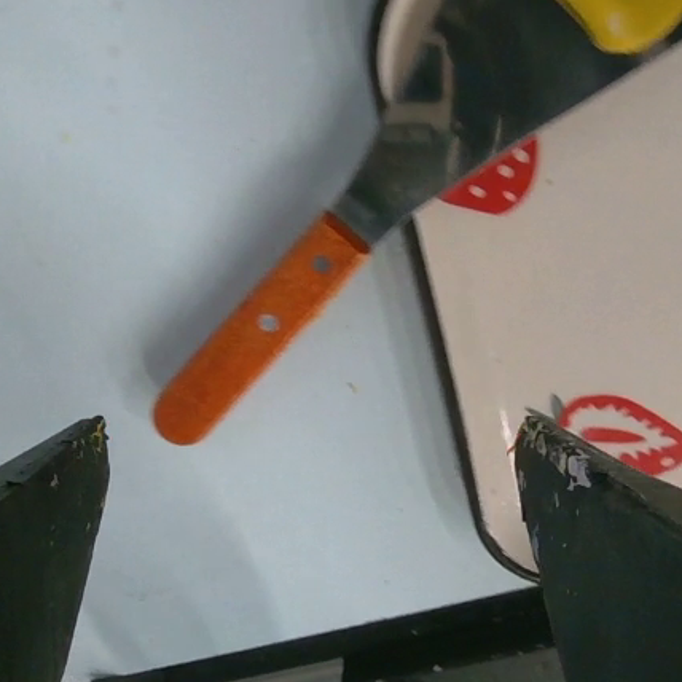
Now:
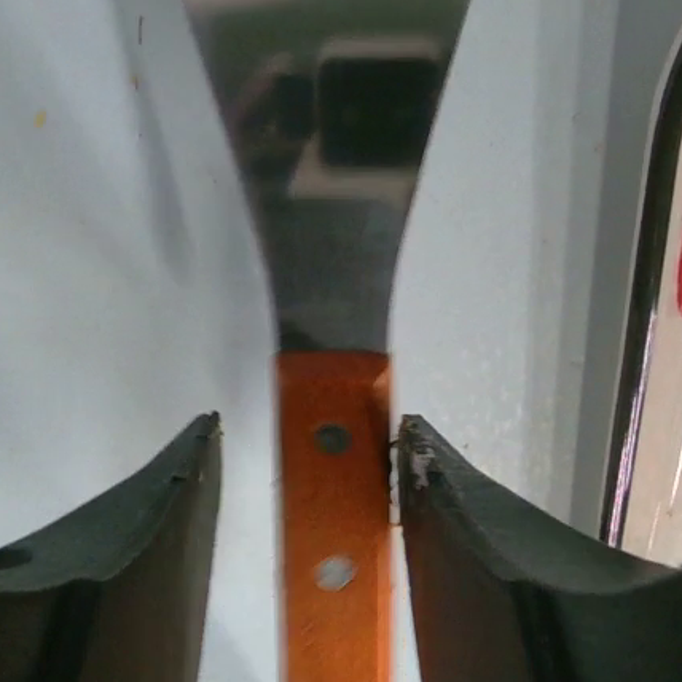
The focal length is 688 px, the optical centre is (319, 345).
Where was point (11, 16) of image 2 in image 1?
[48, 84]
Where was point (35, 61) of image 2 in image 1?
[61, 106]
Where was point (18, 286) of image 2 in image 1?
[58, 242]
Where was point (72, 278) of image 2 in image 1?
[88, 232]
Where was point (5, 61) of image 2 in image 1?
[46, 108]
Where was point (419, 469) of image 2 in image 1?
on the gripper
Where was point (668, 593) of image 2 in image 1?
on the gripper
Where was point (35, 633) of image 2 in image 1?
on the gripper
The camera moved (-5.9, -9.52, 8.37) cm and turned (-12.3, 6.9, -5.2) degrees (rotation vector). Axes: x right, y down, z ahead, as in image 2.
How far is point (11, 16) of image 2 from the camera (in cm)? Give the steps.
Same point in image 1: (48, 84)
Lens distortion: small
With the camera's turn undone = (48, 84) rotated by (12.3, -6.9, 5.2) degrees = (-57, -160)
Disparity in y = -160 - 16 = -176 px
Pixels from centre = -160 - 345 = -505 px
Depth = (focal length × move down - pixels from centre × move ahead) / disparity = (688 × (-9.52) - (-505) × 8.37) / (-176) = (-6549.76 - (-4226.85)) / (-176) = -2322.91 / (-176) = 13.2 cm
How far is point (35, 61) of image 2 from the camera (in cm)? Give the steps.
Same point in image 1: (61, 106)
Lens distortion: small
With the camera's turn undone = (61, 106) rotated by (12.3, -6.9, 5.2) degrees = (-41, -128)
Disparity in y = -128 - 61 = -189 px
Pixels from centre = -128 - 345 = -473 px
Depth = (focal length × move down - pixels from centre × move ahead) / disparity = (688 × (-9.52) - (-473) × 8.37) / (-189) = (-6549.76 - (-3959.01)) / (-189) = -2590.75 / (-189) = 13.7 cm
